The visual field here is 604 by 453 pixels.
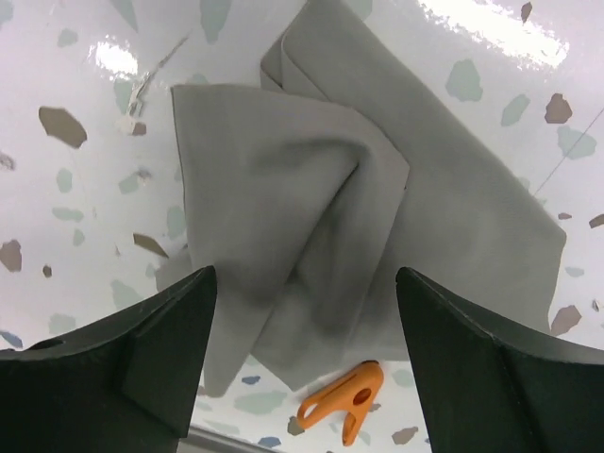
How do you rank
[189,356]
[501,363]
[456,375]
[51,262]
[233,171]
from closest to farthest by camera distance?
[501,363]
[456,375]
[189,356]
[233,171]
[51,262]

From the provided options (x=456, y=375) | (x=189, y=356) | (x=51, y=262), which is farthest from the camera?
(x=51, y=262)

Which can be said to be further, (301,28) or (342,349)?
(342,349)

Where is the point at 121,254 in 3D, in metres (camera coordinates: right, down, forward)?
(-0.089, 0.010, 0.174)

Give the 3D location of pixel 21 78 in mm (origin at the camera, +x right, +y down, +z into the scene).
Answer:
(-108, -57, 137)

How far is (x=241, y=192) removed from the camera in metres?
0.14

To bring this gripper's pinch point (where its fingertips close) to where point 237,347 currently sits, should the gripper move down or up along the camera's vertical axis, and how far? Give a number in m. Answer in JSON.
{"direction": "down", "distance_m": 0.033}

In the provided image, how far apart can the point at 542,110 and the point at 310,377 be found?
0.463ft

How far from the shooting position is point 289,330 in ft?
0.52

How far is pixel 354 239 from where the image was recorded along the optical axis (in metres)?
0.14

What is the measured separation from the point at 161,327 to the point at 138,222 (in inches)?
3.31

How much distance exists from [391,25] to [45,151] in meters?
0.14

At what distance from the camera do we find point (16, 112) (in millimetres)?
143

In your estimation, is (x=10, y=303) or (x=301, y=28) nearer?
(x=301, y=28)

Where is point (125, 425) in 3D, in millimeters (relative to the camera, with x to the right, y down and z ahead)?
(-38, 40, 77)

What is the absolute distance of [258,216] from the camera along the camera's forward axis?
0.14 metres

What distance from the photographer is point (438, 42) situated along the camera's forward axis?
121mm

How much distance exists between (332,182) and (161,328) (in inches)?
2.87

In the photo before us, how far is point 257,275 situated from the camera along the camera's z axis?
0.482 ft

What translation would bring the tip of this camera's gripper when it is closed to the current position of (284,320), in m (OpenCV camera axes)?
(-0.009, 0.019, 0.008)

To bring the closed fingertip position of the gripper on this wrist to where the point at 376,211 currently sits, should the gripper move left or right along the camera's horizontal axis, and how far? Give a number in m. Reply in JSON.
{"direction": "right", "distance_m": 0.026}

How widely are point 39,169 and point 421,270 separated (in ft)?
0.56

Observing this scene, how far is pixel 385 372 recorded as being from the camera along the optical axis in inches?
7.86

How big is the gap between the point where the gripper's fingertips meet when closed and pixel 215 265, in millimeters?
37

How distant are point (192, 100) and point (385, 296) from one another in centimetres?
11.7

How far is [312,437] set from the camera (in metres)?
0.23

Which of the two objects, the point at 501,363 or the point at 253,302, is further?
the point at 253,302
